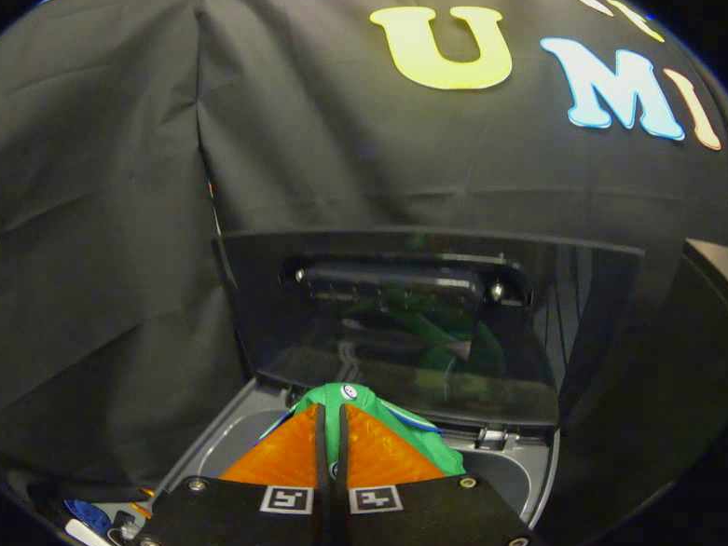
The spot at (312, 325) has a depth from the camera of 11.1 inches.
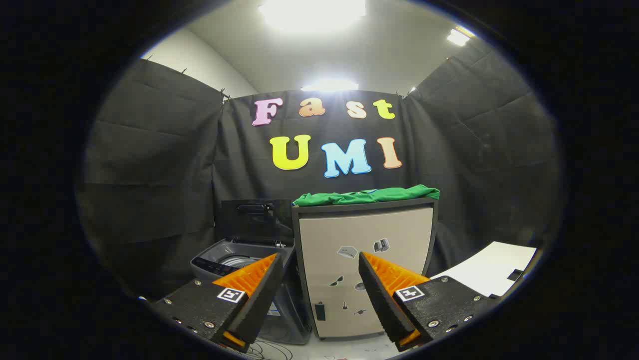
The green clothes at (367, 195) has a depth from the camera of 15.4 inches.
